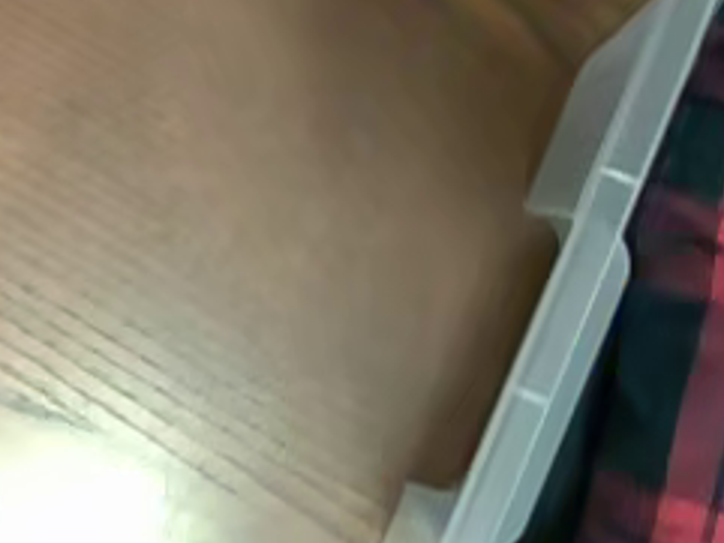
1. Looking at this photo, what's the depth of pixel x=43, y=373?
roughly 32.9 cm
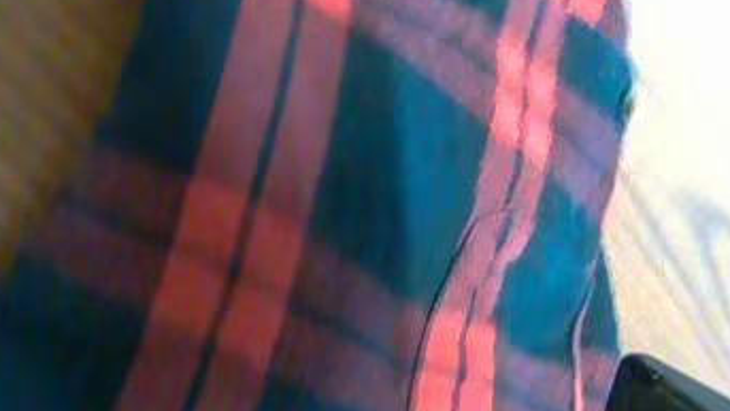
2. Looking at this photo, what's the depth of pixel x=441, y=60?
roughly 18.7 cm
